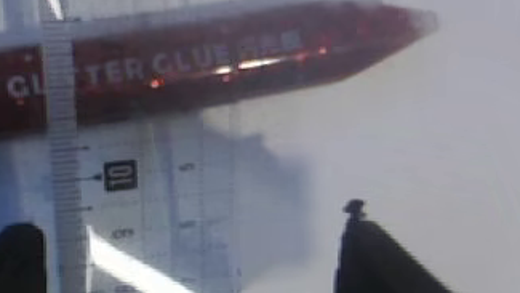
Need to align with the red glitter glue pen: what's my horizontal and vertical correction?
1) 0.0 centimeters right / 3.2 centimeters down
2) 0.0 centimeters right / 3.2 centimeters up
2)

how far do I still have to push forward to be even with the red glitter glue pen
1.0 centimeters

